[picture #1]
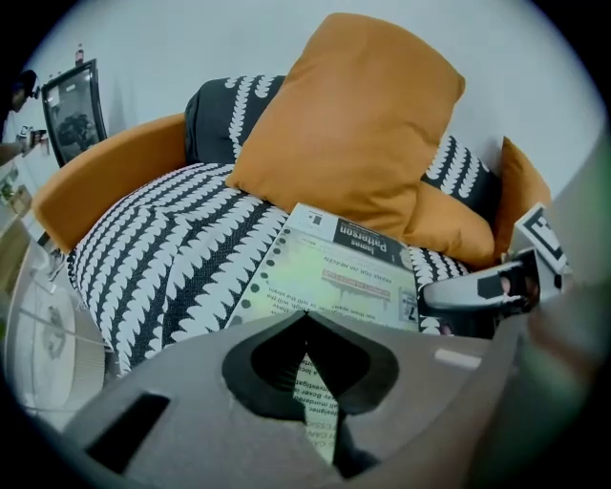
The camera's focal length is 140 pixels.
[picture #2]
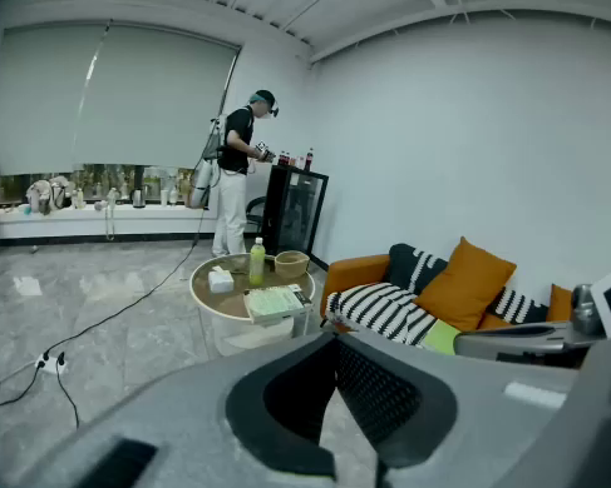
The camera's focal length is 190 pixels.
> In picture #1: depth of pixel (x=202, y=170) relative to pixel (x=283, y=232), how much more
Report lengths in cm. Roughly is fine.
22 centimetres
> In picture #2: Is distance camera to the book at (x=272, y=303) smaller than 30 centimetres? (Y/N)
N
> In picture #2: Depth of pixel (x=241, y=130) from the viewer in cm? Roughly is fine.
136 centimetres
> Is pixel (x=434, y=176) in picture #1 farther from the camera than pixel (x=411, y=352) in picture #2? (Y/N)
Y
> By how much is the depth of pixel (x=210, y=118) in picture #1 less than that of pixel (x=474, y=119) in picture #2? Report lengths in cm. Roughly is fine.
48 centimetres
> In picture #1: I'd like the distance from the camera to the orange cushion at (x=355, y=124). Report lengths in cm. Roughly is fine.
16 centimetres
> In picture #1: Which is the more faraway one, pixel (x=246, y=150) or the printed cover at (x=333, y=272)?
pixel (x=246, y=150)
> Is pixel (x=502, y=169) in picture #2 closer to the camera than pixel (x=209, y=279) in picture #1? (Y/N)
N
